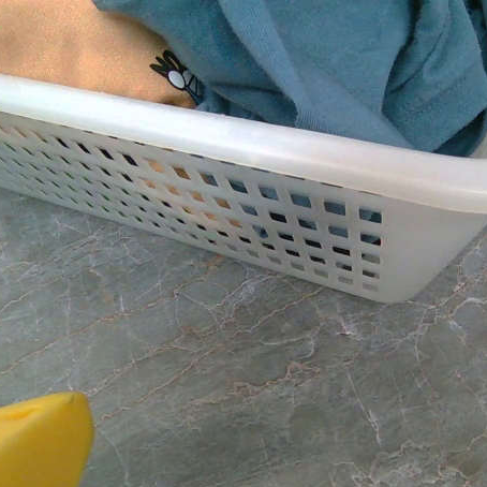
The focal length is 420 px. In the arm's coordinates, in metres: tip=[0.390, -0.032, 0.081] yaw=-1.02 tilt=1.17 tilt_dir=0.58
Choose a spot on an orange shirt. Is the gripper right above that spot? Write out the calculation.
Orange shirt: at (48, 44)
Spot straight below the gripper: (316, 483)
Error right in the picture ~ -0.079 m
Error up in the picture ~ 0.108 m
Picture right, in the arm's axes = (cos(yaw), sin(yaw)) = (cos(-1.02), sin(-1.02)) = (0.523, -0.852)
Picture up, in the arm's axes = (-sin(yaw), cos(yaw)) = (0.852, 0.523)
Move = error right * picture right + error up * picture up = -0.079 * (0.523, -0.852) + 0.108 * (0.852, 0.523) = (0.051, 0.124) m
New position = tip + move = (0.390, -0.032) + (0.051, 0.124) = (0.441, 0.092) m
Distance to move = sqrt(0.051**2 + 0.124**2) = 0.134 m
Lined up (within 0.02 m)? 0.134 >= 0.02, so no
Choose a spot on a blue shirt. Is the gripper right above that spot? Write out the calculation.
Blue shirt: at (358, 64)
Spot straight below the gripper: (316, 483)
Error right in the picture ~ 0.022 m
Error up in the picture ~ 0.099 m
Picture right, in the arm's axes = (cos(yaw), sin(yaw)) = (cos(-1.02), sin(-1.02)) = (0.523, -0.852)
Picture up, in the arm's axes = (-sin(yaw), cos(yaw)) = (0.852, 0.523)
Move = error right * picture right + error up * picture up = 0.022 * (0.523, -0.852) + 0.099 * (0.852, 0.523) = (0.096, 0.033) m
New position = tip + move = (0.390, -0.032) + (0.096, 0.033) = (0.486, 0.001) m
Distance to move = sqrt(0.096**2 + 0.033**2) = 0.102 m
Lined up (within 0.02 m)? 0.102 >= 0.02, so no
